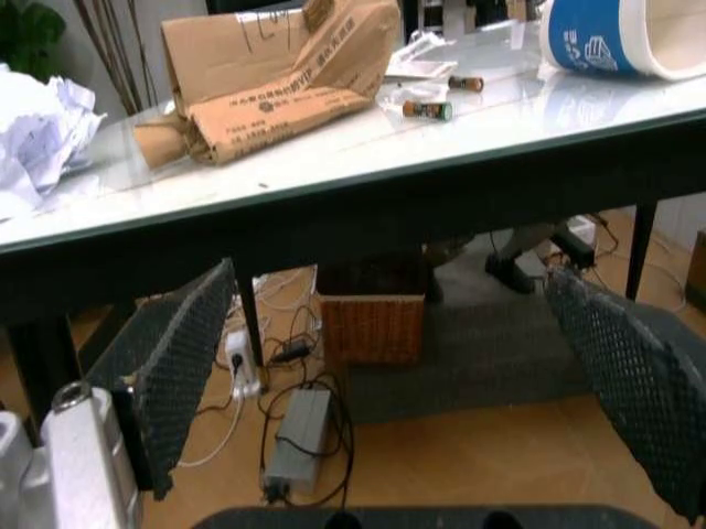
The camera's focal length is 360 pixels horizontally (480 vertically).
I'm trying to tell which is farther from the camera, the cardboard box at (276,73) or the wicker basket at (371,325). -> The wicker basket is further away.
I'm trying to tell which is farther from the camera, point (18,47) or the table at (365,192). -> Point (18,47) is further away.
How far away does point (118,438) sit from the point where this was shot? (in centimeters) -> Its depth is about 6.5 centimeters.
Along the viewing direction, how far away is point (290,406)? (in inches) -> 44.8 inches from the camera.
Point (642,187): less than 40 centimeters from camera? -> yep
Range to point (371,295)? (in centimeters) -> I'd estimate 101.5 centimeters.
